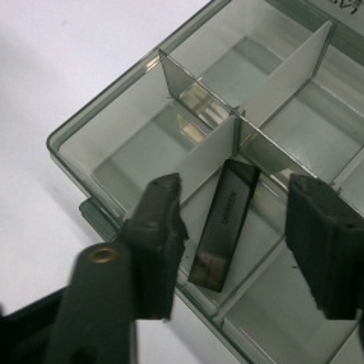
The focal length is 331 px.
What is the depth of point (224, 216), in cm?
15.1
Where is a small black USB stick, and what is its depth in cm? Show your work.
Pixel: (227, 223)
Edges: (204, 287), (244, 162)
Apparent span = √((244 − 204)² + (287 − 162)²) = 131 px
Physical span ≈ 6.0 cm
Distance = focal length × physical span / apparent span = 331 × 6.0 / 131 = 15.2 cm
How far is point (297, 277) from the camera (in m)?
0.152
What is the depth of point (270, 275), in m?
0.152
